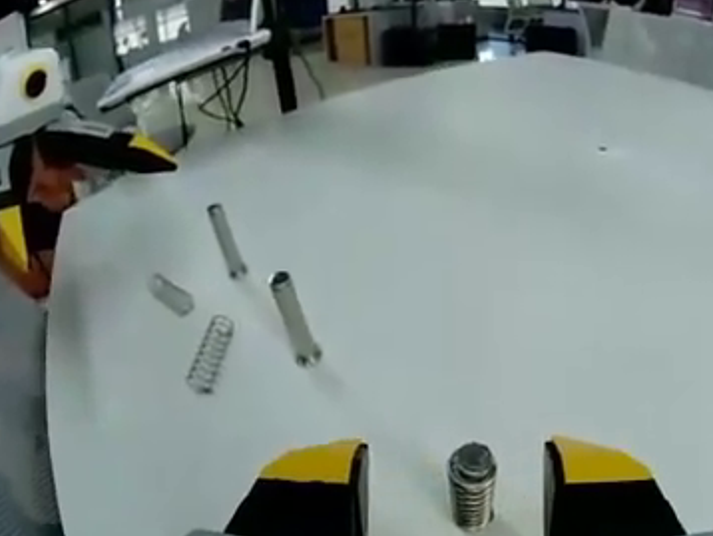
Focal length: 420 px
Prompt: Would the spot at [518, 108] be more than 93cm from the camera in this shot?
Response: no

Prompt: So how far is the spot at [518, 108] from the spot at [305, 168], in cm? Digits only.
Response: 33.8

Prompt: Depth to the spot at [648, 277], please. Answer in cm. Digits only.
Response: 24.0

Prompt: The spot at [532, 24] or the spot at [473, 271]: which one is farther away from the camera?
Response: spot at [532, 24]

